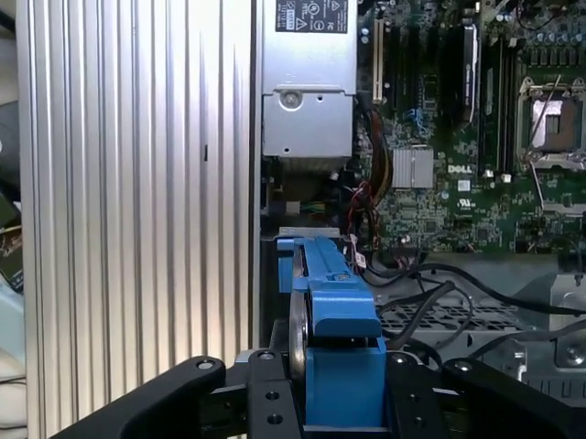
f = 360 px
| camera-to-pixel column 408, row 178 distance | 15.6 inches. |
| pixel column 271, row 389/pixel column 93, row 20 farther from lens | Pixel column 93, row 20. |
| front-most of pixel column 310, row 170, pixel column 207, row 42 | Pixel column 310, row 170. |
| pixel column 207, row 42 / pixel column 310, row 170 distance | 8.4 inches. |
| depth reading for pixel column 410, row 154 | 15.5 inches. |
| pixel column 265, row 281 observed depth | 10.8 inches. |
